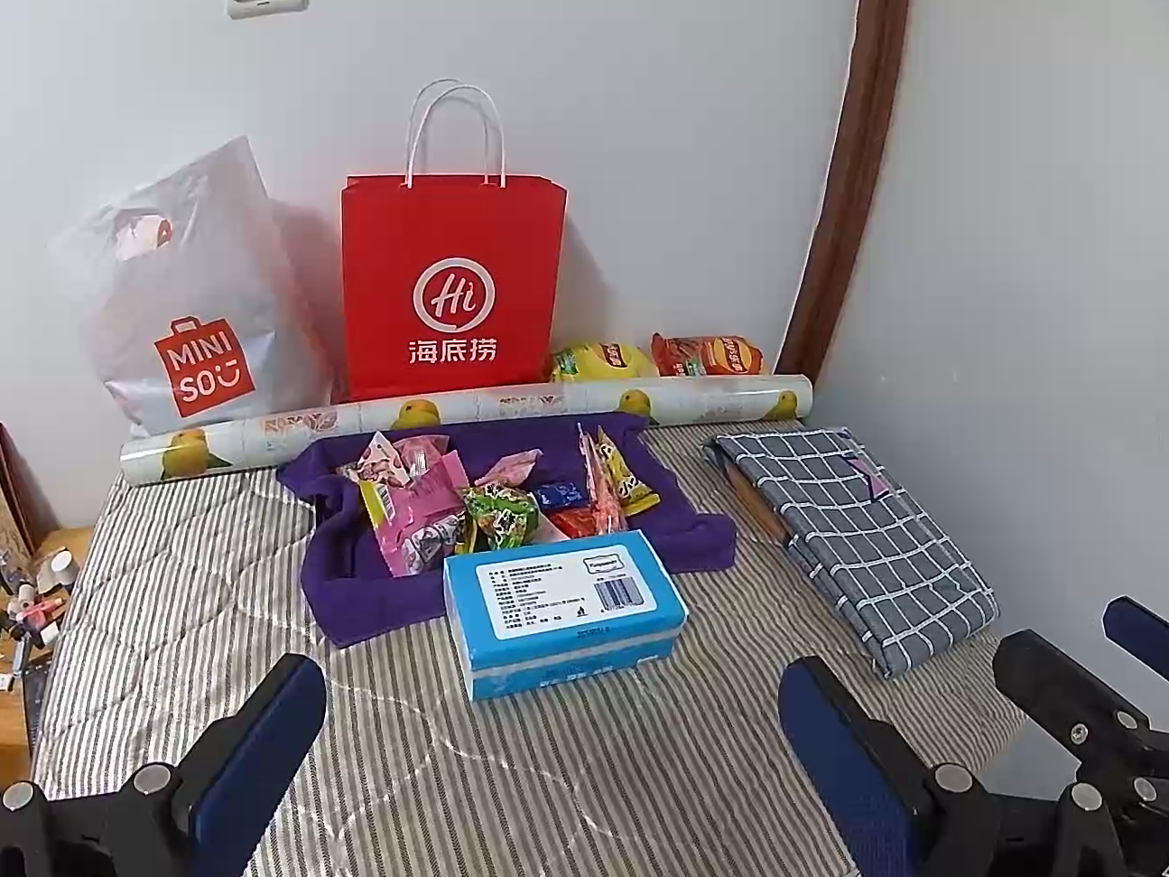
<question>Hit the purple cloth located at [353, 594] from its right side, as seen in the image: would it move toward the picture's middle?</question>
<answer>no</answer>
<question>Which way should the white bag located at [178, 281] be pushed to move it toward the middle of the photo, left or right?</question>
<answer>right</answer>
